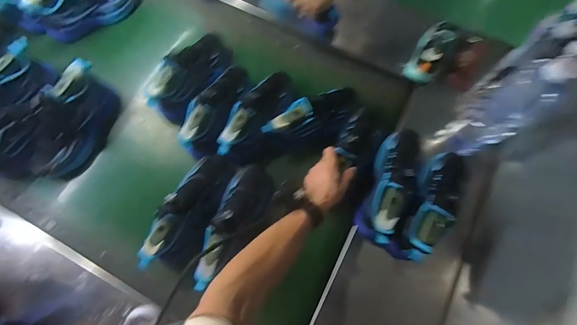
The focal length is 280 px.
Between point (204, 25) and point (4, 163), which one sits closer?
point (4, 163)

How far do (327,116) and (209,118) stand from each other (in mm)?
285

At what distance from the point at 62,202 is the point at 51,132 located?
177 millimetres

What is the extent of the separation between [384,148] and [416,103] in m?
0.203

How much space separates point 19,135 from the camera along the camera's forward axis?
2.201 feet

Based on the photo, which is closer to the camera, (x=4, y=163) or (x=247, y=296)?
(x=247, y=296)

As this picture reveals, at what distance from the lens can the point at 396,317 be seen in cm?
59.6

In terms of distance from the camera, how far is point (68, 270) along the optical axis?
65.9 cm

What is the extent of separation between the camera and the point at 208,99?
632 millimetres

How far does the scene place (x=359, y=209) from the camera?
66.3cm

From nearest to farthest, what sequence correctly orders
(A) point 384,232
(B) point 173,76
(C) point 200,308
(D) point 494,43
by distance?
1. (C) point 200,308
2. (A) point 384,232
3. (B) point 173,76
4. (D) point 494,43

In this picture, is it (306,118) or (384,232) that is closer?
(384,232)

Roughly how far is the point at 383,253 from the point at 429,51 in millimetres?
498

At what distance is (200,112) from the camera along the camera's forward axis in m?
0.643

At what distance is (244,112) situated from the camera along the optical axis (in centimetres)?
64.6

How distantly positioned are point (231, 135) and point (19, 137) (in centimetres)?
50.7

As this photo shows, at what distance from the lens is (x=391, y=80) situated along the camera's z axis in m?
0.768

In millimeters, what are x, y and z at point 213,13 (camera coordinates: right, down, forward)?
(-253, -505, 964)

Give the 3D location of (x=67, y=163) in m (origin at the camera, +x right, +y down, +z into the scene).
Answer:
(-0.547, 0.002, 0.707)

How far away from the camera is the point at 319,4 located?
69.0 centimetres

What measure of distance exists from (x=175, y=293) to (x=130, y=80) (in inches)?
27.19

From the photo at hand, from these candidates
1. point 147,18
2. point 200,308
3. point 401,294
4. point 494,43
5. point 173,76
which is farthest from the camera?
point 147,18

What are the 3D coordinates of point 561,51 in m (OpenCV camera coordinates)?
(0.537, -0.217, 0.560)
